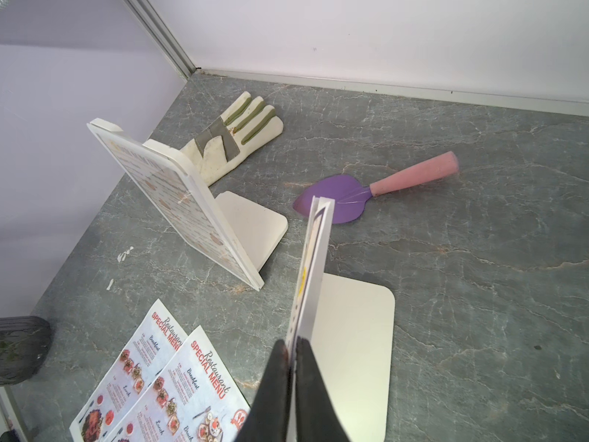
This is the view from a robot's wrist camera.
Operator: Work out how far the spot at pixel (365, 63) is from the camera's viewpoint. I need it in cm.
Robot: 38.7
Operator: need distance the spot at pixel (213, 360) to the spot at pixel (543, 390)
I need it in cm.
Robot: 34.8
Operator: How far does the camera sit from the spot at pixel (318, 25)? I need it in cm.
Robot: 37.4
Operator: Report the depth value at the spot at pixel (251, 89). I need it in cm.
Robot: 51.7
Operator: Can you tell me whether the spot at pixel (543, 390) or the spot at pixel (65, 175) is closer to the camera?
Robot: spot at pixel (543, 390)
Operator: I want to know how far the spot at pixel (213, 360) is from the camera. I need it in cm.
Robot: 33.2
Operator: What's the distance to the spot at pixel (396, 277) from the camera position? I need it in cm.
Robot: 30.1
